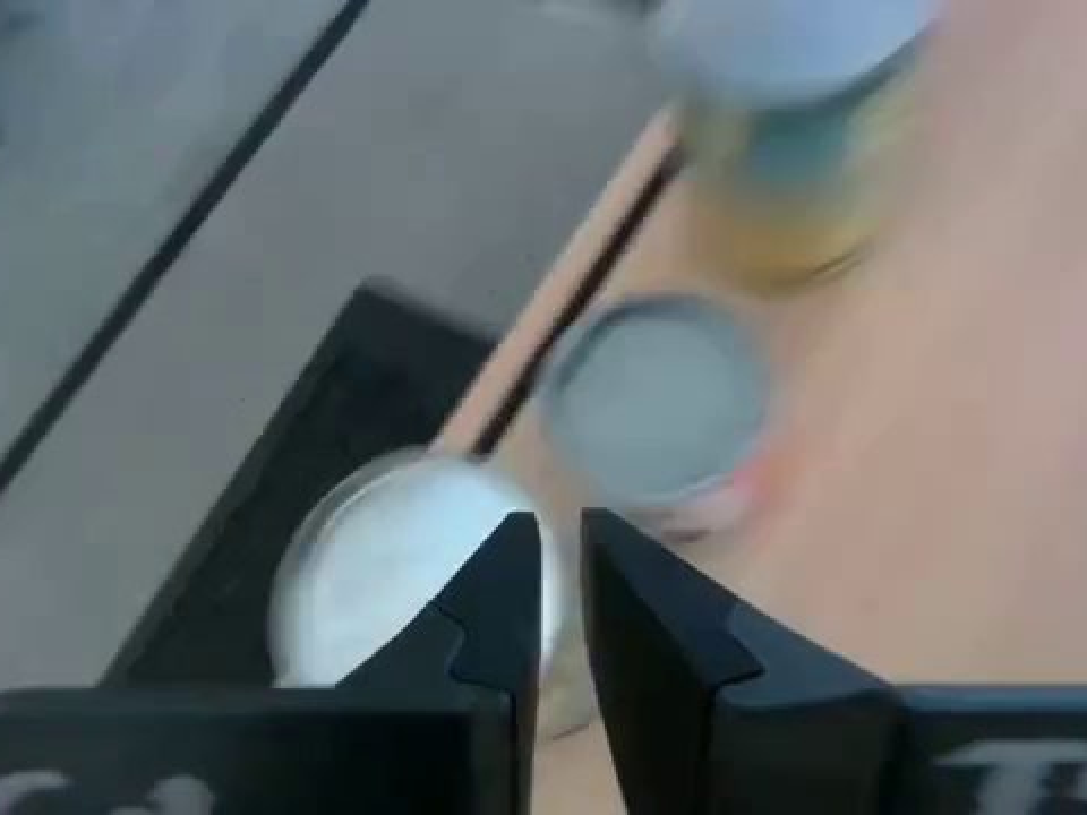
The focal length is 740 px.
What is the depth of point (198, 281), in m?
1.60
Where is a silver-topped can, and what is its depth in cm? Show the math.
Position in the image: (653, 388)
Opposite edges: (592, 486), (744, 334)
Apparent span = sqrt((744 - 592)**2 + (486 - 334)**2) = 215 px
Actual span ~ 5.8 cm
Depth = focal length * actual span / apparent span = 740 * 5.8 / 215 = 20.0 cm
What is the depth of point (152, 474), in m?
1.45
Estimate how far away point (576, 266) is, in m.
0.30
